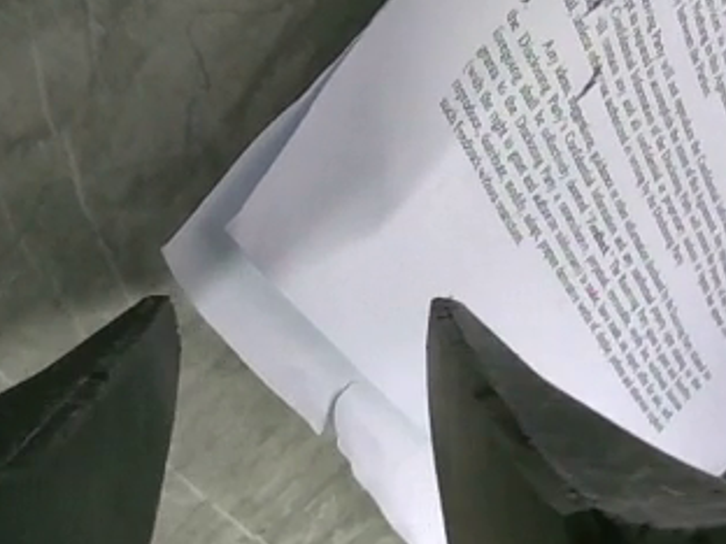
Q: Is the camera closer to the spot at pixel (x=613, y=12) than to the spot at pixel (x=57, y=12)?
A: nope
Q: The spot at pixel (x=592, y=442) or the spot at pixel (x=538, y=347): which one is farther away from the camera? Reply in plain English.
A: The spot at pixel (x=538, y=347) is farther.
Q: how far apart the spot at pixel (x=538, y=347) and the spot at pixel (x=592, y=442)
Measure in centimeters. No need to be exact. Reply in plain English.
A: About 14 cm apart.
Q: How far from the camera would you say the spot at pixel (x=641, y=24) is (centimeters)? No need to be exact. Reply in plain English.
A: It's 20 cm away.
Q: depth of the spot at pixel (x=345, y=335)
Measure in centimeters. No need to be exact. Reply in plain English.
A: It's 19 cm away.
